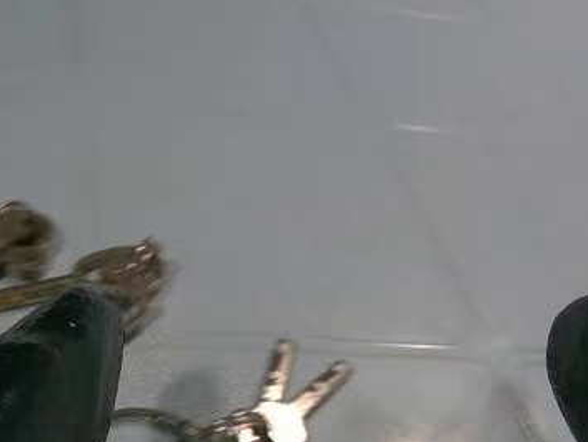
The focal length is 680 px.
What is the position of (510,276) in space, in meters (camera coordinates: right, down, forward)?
(0.066, 0.017, 0.209)

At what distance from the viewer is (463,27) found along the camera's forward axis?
0.354 meters

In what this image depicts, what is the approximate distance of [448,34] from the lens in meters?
0.345

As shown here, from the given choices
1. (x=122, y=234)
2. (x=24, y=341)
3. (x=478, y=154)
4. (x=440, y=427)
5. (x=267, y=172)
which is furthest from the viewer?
(x=478, y=154)

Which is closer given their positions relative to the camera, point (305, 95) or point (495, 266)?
point (495, 266)

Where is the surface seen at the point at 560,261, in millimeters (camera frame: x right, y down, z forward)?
(86, 13, 220)

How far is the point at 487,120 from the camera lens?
284 mm

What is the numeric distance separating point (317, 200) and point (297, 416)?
84 mm

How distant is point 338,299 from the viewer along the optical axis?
0.186 m

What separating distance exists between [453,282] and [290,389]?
6.8 cm

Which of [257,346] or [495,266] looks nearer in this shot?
[257,346]

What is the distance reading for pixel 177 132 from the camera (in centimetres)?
23.3

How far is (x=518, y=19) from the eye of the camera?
381 mm

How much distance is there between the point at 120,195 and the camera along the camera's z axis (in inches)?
7.90

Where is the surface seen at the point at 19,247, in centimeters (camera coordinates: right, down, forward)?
(-7.1, 0.7, 17.2)

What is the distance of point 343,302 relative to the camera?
0.609 ft

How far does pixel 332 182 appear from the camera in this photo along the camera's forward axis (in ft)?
0.751

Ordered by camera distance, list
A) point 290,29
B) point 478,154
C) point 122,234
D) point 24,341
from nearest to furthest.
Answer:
point 24,341 → point 122,234 → point 478,154 → point 290,29

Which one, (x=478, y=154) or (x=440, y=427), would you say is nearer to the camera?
(x=440, y=427)

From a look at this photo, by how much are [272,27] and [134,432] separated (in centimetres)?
21.4

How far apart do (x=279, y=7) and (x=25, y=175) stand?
6.77 inches

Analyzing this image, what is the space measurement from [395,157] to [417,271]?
0.195 ft
